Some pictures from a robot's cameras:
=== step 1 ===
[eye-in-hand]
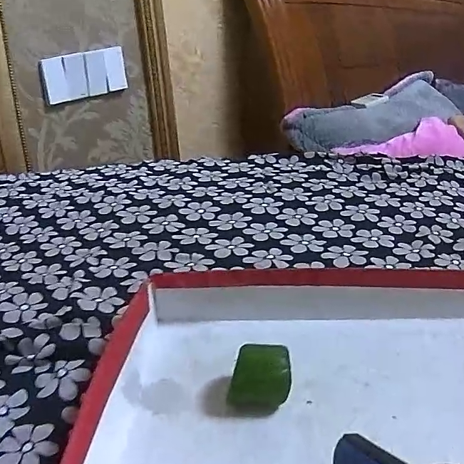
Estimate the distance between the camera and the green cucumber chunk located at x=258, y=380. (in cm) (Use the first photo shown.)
approx. 25.8 cm
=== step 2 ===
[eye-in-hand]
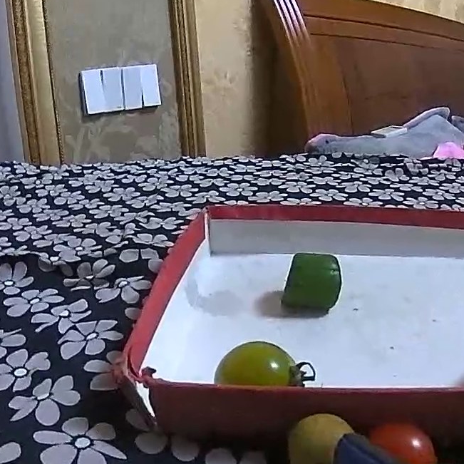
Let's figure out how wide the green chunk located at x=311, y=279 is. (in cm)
approx. 3.0 cm
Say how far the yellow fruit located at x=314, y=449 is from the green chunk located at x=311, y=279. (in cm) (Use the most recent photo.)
approx. 12.8 cm
